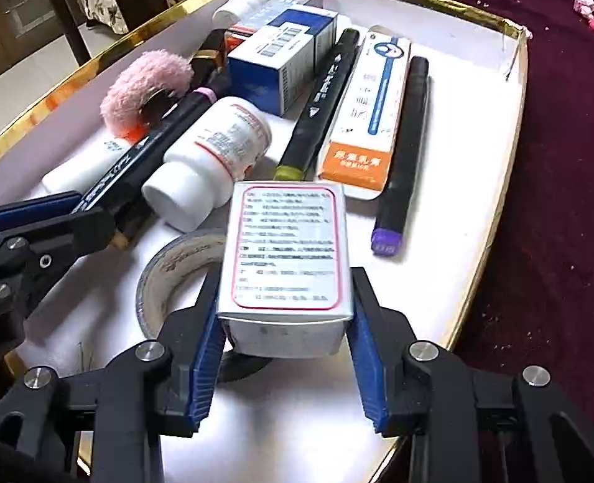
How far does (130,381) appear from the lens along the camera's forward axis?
0.232 feet

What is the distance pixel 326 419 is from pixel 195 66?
0.681ft

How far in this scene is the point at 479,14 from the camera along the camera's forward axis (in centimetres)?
21.0

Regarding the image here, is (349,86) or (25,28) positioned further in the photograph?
(25,28)

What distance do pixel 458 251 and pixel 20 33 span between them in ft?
9.969

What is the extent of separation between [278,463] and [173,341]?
2.61 inches

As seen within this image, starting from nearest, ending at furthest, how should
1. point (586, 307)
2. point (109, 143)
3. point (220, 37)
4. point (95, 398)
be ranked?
1. point (95, 398)
2. point (586, 307)
3. point (109, 143)
4. point (220, 37)

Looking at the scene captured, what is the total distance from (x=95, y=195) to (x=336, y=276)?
115 millimetres

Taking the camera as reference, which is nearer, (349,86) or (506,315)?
(506,315)

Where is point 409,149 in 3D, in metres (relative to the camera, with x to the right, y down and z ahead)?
(0.054, -0.043, 0.173)

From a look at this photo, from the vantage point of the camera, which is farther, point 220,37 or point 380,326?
point 220,37

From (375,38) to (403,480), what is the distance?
24.0 cm

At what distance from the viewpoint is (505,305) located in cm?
14.5

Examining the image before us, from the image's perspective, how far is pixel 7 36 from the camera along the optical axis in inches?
71.75

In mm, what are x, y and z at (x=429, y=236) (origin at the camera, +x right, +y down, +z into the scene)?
(59, -1, 164)

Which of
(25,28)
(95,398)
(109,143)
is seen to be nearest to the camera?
(95,398)

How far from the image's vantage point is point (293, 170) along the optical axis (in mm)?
173

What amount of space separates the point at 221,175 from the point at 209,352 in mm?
87

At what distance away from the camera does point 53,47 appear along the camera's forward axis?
2001mm

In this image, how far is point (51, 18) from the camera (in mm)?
2003

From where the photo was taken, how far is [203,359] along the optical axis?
0.084 metres

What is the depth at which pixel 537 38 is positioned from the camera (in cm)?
26.2

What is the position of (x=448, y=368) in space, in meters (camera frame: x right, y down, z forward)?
(0.033, 0.029, 0.077)
